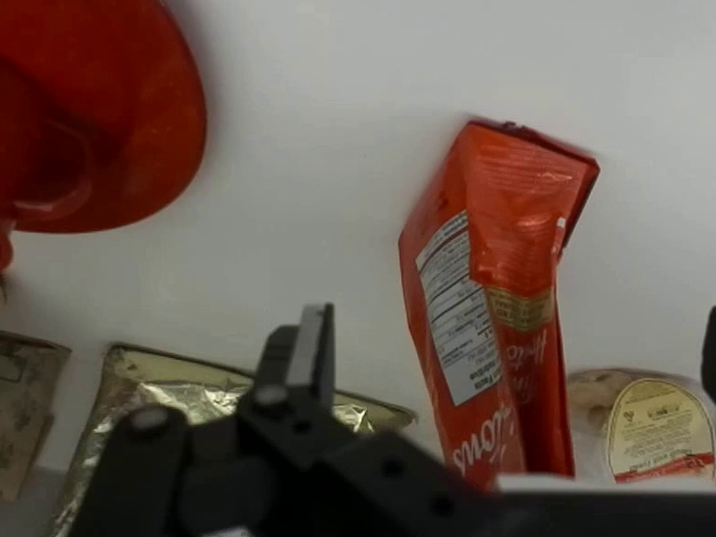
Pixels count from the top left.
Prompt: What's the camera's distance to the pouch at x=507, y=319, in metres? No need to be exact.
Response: In camera coordinates, the pouch at x=507, y=319 has a depth of 0.29m.

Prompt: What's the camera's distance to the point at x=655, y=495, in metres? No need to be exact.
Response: In camera coordinates, the point at x=655, y=495 has a depth of 0.10m.

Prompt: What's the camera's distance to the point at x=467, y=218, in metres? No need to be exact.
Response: In camera coordinates, the point at x=467, y=218 has a depth of 0.30m.

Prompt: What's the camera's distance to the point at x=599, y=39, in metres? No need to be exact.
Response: In camera coordinates, the point at x=599, y=39 has a depth of 0.28m.

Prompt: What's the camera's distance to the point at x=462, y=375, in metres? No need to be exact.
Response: In camera coordinates, the point at x=462, y=375 has a depth of 0.31m.

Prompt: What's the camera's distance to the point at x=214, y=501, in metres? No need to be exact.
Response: In camera coordinates, the point at x=214, y=501 has a depth of 0.11m.

